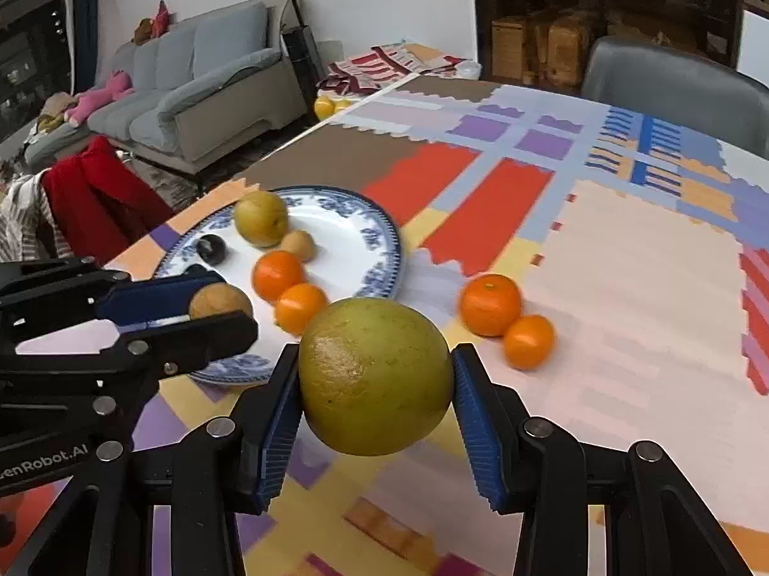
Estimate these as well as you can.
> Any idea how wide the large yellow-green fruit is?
~1.7 in.
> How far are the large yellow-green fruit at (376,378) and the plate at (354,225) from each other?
~9.7 in.
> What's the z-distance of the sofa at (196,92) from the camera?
~61.7 in.
